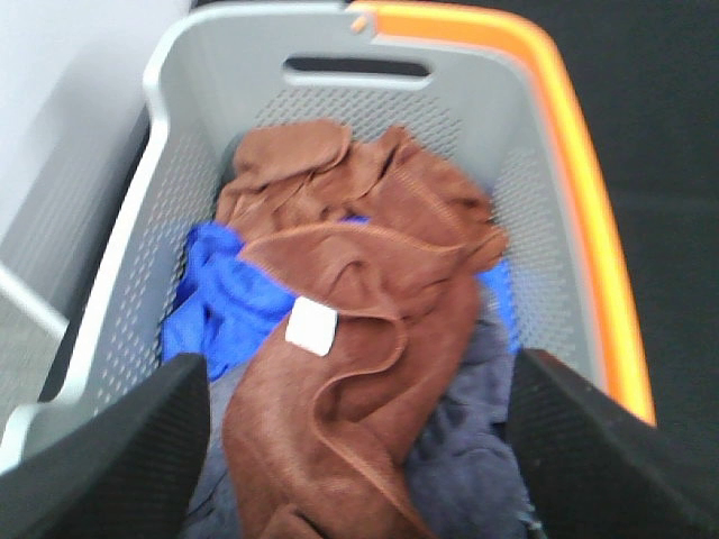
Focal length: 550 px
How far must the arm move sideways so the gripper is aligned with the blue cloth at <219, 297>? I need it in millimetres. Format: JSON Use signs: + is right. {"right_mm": -93}
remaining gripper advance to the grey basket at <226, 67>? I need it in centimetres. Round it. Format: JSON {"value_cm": 34}
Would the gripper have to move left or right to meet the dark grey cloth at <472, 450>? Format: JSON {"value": "right"}
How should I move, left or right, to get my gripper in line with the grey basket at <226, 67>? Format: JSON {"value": "left"}
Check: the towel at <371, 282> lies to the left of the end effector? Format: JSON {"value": false}
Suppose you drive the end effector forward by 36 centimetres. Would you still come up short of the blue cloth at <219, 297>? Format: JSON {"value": false}
